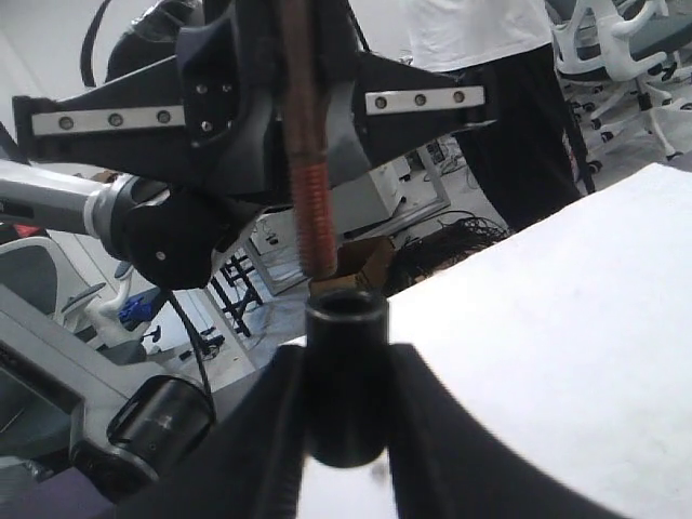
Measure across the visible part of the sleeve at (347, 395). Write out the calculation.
Actual size ≈ 3.6 cm
Opposite edges: (347, 289), (347, 467)
Apparent size = 467 − 289 = 178 px
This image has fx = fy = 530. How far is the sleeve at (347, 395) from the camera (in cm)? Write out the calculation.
Depth = focal length × actual size ÷ apparent size = 530 × 3.6 ÷ 178 = 10.7 cm
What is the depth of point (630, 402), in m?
0.425
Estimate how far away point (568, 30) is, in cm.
230.7
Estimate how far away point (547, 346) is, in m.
0.528
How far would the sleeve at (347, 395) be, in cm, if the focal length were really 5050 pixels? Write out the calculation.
Depth = focal length × actual size ÷ apparent size = 5050 × 3.6 ÷ 178 = 102.1 cm
